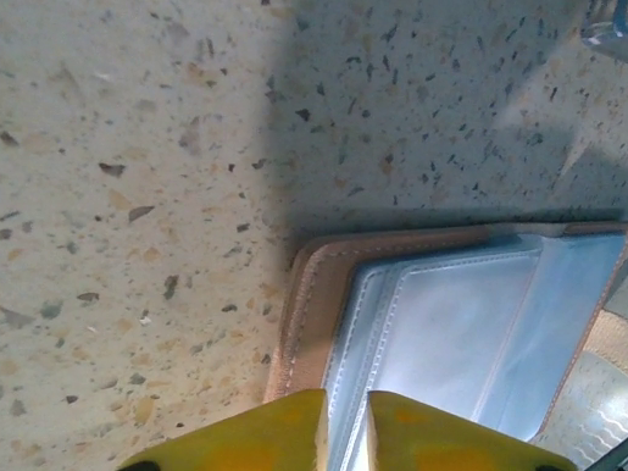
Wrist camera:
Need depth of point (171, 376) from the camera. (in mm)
86 mm
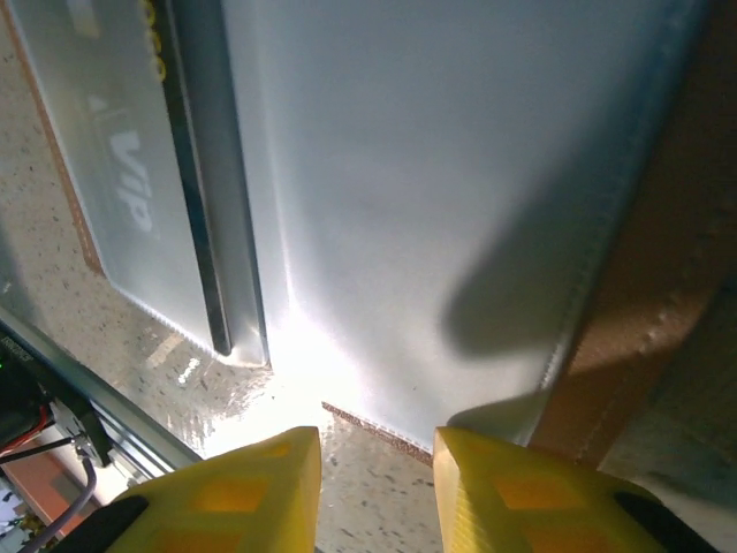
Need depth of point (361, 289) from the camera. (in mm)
87 mm
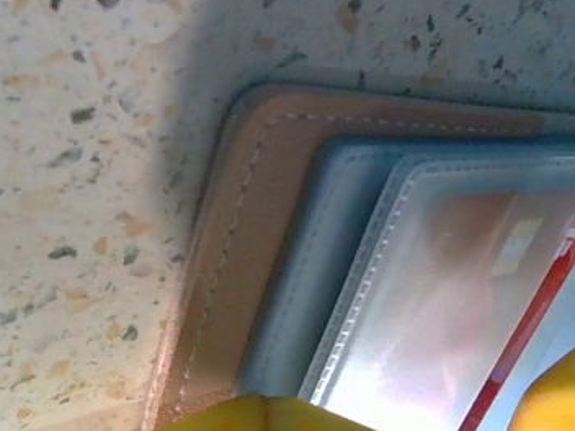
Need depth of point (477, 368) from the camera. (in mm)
128 mm
